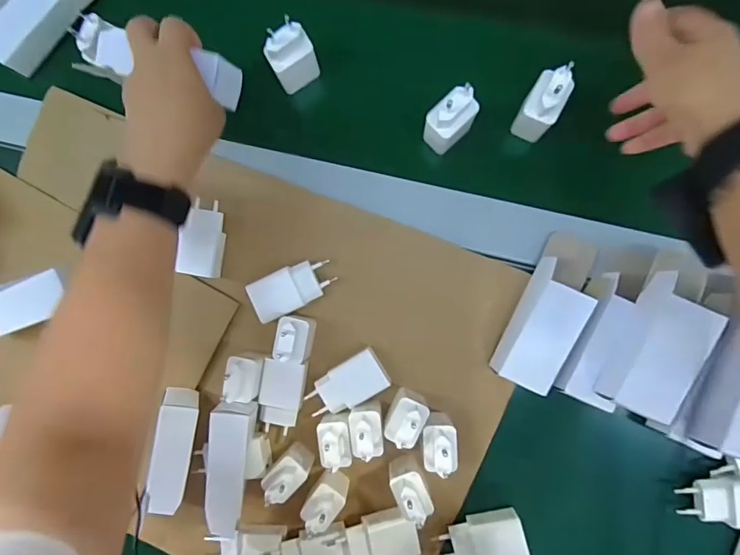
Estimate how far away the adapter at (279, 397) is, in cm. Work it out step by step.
Endpoints: (286, 360), (276, 425)
Physical size ≈ 6.2 cm
Apparent size = √((286 − 276)² + (425 − 360)²) = 66 px
Focal length ≈ 450 px
Distance = focal length × physical size ÷ apparent size = 450 × 6.2 ÷ 66 = 42.3 cm
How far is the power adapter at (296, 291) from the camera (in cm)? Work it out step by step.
Endpoints: (248, 300), (329, 261)
Physical size ≈ 8.3 cm
Apparent size = √((329 − 248)² + (300 − 261)²) = 90 px
Distance = focal length × physical size ÷ apparent size = 450 × 8.3 ÷ 90 = 41.5 cm
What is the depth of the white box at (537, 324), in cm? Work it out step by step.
Endpoints: (587, 244), (517, 386)
Physical size ≈ 13.4 cm
Apparent size = √((587 − 517)² + (386 − 244)²) = 158 px
Distance = focal length × physical size ÷ apparent size = 450 × 13.4 ÷ 158 = 38.2 cm
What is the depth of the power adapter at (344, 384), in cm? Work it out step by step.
Endpoints: (307, 398), (376, 356)
Physical size ≈ 7.4 cm
Apparent size = √((376 − 307)² + (398 − 356)²) = 81 px
Distance = focal length × physical size ÷ apparent size = 450 × 7.4 ÷ 81 = 41.1 cm
